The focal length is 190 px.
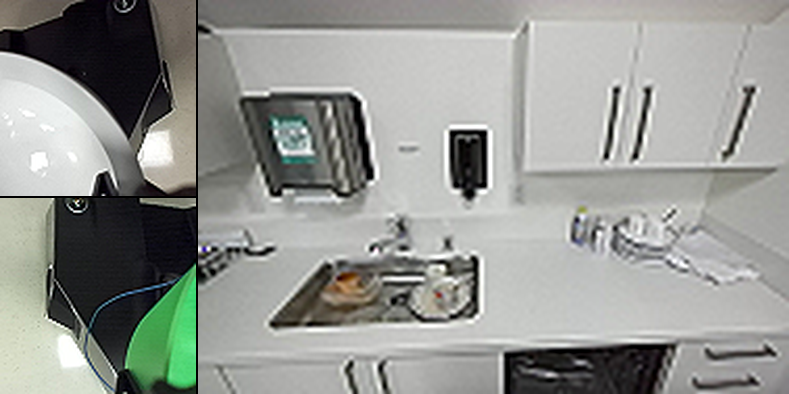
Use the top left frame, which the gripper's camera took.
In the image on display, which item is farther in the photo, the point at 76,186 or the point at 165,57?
the point at 165,57

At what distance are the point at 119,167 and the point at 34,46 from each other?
53.3cm

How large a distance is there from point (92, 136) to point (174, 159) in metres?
0.597

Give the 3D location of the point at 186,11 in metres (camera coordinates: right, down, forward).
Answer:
(0.309, -0.304, 0.674)

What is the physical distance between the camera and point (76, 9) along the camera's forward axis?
1.677 feet

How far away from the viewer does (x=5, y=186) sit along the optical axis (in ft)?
0.523

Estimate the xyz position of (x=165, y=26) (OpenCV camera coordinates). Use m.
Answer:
(0.243, -0.260, 0.690)

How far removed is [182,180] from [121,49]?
505 mm

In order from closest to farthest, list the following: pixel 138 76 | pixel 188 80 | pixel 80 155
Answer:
pixel 80 155
pixel 138 76
pixel 188 80

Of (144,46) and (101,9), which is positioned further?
(101,9)

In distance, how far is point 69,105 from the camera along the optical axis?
6.12 inches

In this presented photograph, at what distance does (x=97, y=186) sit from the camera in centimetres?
13.2

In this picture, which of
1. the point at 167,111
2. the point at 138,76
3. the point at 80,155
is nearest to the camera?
the point at 80,155

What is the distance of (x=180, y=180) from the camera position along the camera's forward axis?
2.147 feet

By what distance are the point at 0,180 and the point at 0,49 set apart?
52.3 cm

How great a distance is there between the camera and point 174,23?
0.683 metres

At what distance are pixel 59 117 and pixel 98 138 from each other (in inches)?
1.57

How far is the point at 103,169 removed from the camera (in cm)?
16.4

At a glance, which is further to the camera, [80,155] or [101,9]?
[101,9]

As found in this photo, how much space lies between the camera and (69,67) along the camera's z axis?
47.3 cm

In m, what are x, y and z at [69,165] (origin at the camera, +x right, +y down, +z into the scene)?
(-0.026, 0.062, 0.172)

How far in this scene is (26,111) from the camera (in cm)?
16.4

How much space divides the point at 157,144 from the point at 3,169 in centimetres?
60.7
